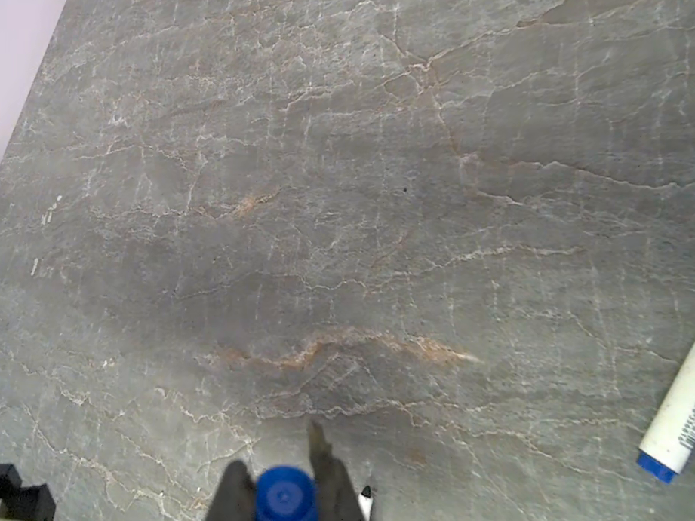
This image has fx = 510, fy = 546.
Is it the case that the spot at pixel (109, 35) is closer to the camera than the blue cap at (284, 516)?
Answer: No
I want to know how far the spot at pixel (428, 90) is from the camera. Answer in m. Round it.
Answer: About 0.31 m from the camera.
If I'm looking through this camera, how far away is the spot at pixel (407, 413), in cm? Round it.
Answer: Close to 28 cm.
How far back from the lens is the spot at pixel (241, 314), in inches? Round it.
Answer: 14 in or so.
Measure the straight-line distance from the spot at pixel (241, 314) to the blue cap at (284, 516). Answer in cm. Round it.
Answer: Around 27 cm.
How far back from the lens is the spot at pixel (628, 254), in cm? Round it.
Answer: Looks like 25 cm.
